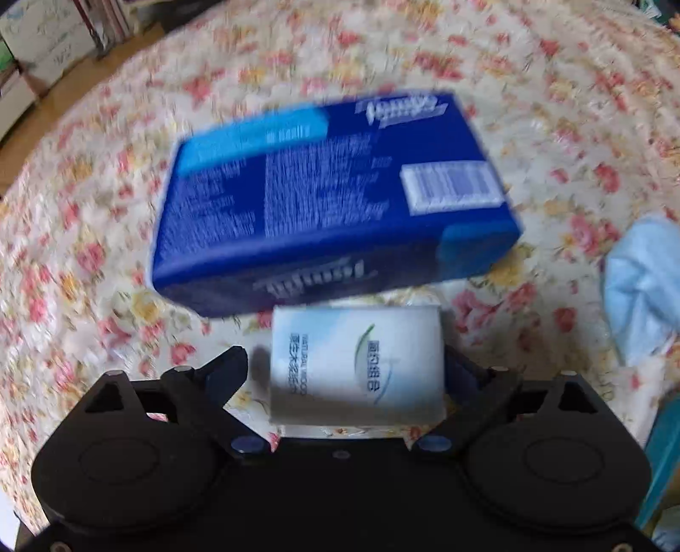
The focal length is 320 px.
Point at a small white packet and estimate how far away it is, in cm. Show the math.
Location: (372, 364)
Endpoints: (271, 367), (443, 365)
Apparent span = √((443 − 271)² + (367 − 365)²) = 172 px
Physical span ≈ 6.8 cm
Distance from the camera = focal length × physical span ÷ apparent span = 320 × 6.8 ÷ 172 = 12.7 cm
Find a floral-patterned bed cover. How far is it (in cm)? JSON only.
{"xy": [568, 91], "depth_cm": 23.0}
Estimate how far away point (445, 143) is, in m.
0.125
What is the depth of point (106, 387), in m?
0.073
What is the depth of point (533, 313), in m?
0.150
